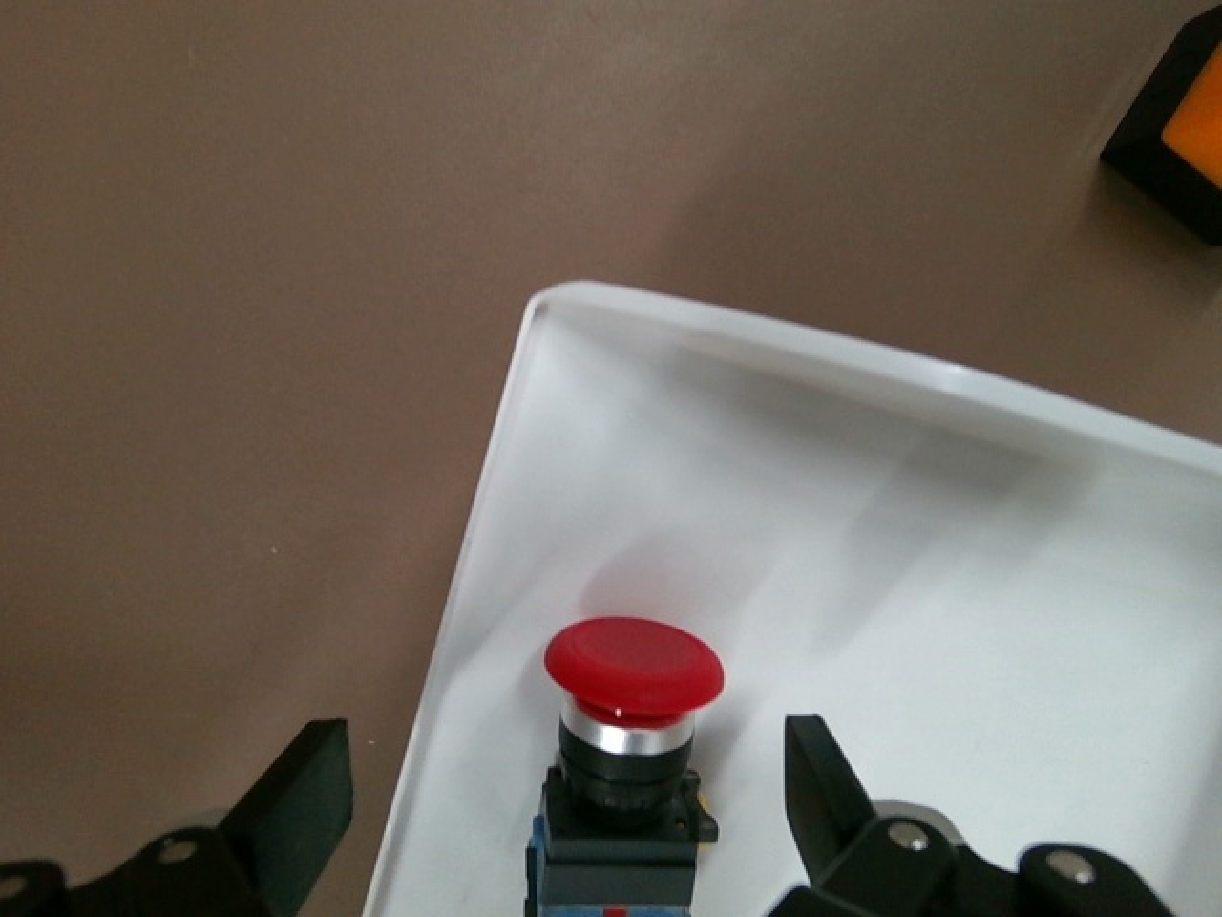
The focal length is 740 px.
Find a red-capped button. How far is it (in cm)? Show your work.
Pixel: (634, 671)
Opposite edges: (547, 671), (722, 671)
Size in the image = 722 - 547 = 175 px
Real size ≈ 4.0 cm
Distance = focal length × real size / size in the image = 740 × 4.0 / 175 = 16.9 cm
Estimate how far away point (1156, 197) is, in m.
0.332
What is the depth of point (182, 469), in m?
0.296
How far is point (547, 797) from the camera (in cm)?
17.2
